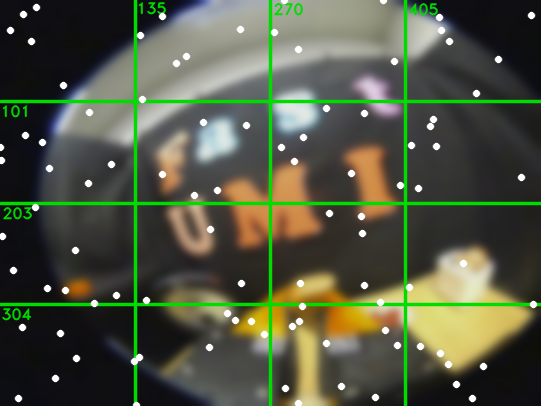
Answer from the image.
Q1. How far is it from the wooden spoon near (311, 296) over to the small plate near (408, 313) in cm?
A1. 59.4 cm

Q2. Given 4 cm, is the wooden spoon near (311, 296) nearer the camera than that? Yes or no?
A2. no

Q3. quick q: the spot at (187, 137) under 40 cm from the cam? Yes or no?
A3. no

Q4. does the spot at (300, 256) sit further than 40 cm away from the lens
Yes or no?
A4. yes

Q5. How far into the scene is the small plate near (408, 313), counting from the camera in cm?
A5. Roughly 34.6 cm from the viewpoint.

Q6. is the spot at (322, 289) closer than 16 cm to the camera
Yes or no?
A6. yes

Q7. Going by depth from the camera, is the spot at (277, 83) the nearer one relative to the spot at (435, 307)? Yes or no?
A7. no

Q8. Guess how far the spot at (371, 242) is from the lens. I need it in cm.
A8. 60.8 cm, roughly.

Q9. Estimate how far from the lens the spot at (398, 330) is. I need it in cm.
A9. Maybe 4.8 cm.

